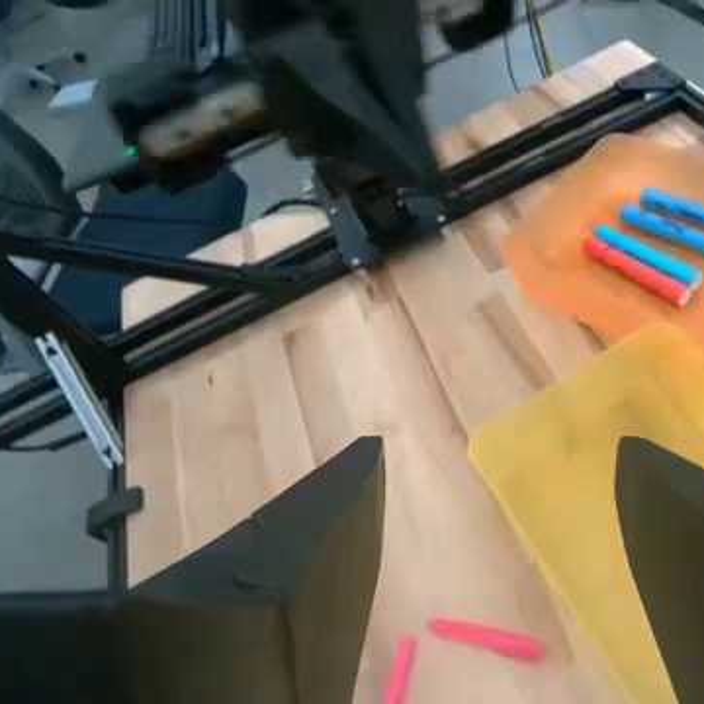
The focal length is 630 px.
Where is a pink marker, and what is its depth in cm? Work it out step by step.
Position in the image: (519, 646)
Endpoints: (430, 625), (544, 652)
Size in pixels = √((544 − 430)² + (652 − 625)²) = 117 px
Physical size ≈ 8.5 cm
Depth = focal length × physical size ÷ size in pixels = 630 × 8.5 ÷ 117 = 45.8 cm
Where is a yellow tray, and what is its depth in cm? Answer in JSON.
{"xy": [654, 392], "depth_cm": 53.0}
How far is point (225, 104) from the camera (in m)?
0.256
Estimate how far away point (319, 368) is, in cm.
66.1
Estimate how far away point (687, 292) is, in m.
0.559
